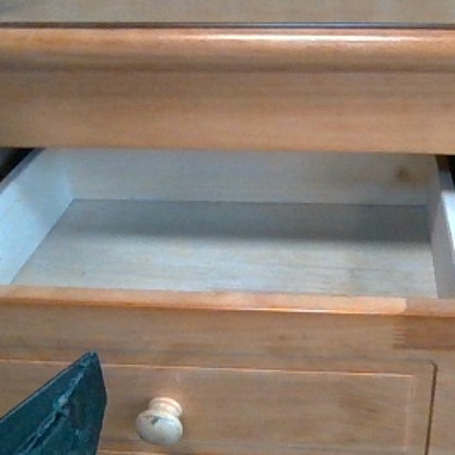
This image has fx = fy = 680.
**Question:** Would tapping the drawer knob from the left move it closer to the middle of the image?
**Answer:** Yes

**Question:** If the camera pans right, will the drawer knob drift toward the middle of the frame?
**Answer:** No

